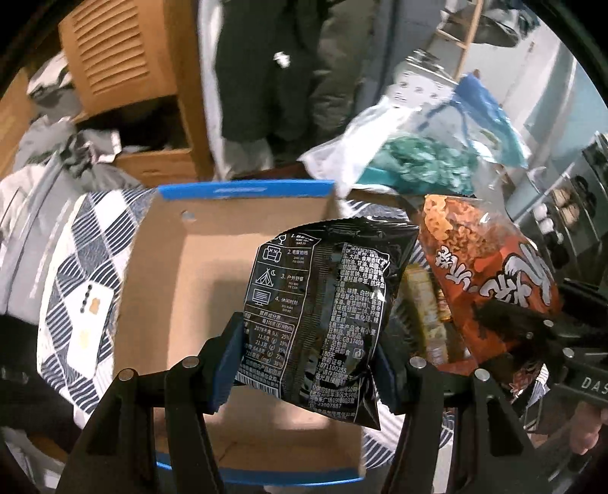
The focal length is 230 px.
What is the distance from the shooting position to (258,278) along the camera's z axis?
4.50 inches

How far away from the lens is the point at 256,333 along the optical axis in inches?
4.01

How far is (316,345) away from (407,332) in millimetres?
259

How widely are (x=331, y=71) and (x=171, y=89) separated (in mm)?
402

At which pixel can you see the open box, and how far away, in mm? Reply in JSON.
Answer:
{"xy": [171, 289], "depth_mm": 283}

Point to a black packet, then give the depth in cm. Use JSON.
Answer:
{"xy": [327, 308], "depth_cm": 9.8}

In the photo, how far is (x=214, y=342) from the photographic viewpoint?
86 mm

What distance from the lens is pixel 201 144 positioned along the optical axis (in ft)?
2.057

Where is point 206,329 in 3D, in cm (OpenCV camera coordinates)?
(-12.4, 9.4, 27.3)

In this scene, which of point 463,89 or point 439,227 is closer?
point 439,227

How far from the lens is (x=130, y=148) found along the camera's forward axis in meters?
0.614

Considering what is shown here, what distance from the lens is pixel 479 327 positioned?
0.399 ft

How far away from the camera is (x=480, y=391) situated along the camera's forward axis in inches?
2.02

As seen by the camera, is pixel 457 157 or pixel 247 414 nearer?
pixel 247 414

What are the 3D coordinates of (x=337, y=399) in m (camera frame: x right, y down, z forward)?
(0.015, 0.062, 0.086)

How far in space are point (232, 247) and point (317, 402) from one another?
27.4 centimetres

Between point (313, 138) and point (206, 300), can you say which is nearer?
point (206, 300)

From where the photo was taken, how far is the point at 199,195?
0.844 ft

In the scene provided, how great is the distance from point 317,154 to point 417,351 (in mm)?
422
